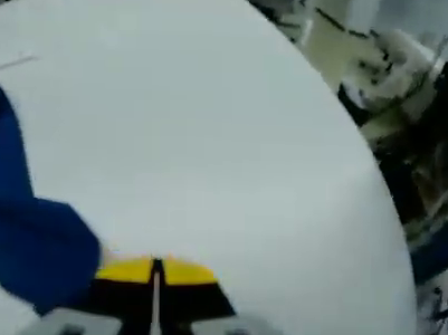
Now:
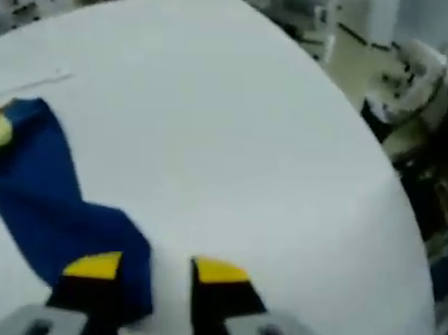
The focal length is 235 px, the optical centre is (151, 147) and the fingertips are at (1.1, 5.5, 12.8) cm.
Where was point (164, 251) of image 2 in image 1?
[117, 250]
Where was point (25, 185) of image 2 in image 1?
out of view
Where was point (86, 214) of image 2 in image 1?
[37, 211]
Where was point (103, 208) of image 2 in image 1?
[52, 203]
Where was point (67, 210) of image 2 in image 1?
[18, 207]
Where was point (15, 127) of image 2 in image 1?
out of view
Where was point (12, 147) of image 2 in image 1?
out of view
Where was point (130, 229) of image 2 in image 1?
[78, 225]
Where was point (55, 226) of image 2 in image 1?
[5, 224]
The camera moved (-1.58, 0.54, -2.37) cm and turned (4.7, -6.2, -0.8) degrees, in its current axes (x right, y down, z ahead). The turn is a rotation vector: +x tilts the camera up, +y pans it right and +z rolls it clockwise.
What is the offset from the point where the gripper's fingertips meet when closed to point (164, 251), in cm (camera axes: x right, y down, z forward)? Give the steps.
In image 1: (117, 250)
Lens distortion: small
With the camera's turn undone = (117, 250) rotated by (-4.7, 6.2, 0.8) degrees = (140, 272)
Disparity in x = 140 - 164 = -24 px
Pixels from centre = 140 - 151 = -11 px
Depth = (focal length * move right - pixels from centre * move ahead) / disparity = (235 * (-1.58) - (-11) * (-2.37)) / (-24) = (-371.3 - 26.07) / (-24) = -397.37 / (-24) = 16.6 cm
Right of the camera ~ 1.0 cm
Down from the camera ~ 7.9 cm
From the fingertips = (right, down, depth) - fingertips = (1.0, 7.9, 16.6) - (1.1, 5.5, 12.8) = (-0.1, 2.4, 3.8) cm
Between the fingers? no
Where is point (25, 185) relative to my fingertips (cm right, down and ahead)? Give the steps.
In image 1: out of view, so can't triangulate
Estimated depth ~ 22.4 cm
Right of the camera ~ -13.6 cm
Down from the camera ~ 4.1 cm
From the fingertips = (right, down, depth) - fingertips = (-13.6, 4.1, 22.4) - (1.1, 5.5, 12.8) = (-14.7, -1.4, 9.6) cm
Between the fingers? no
